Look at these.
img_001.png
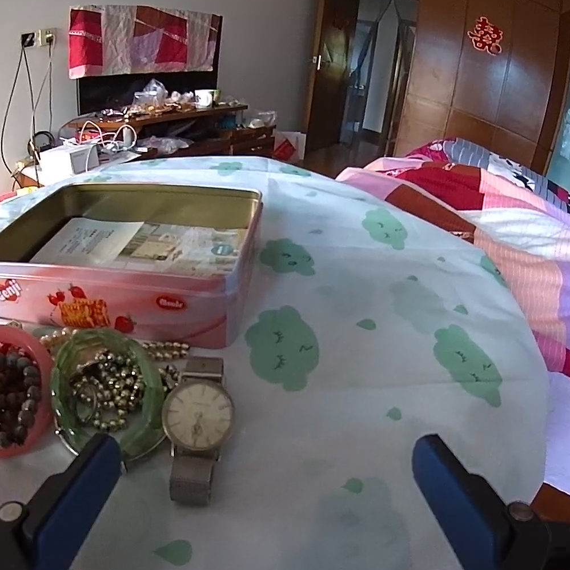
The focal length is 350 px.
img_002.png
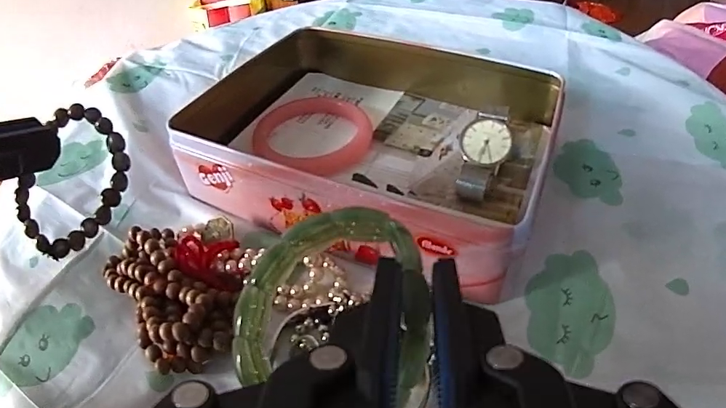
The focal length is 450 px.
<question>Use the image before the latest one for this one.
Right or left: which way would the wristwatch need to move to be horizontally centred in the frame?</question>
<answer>Right.</answer>
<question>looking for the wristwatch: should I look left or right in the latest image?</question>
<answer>Right.</answer>
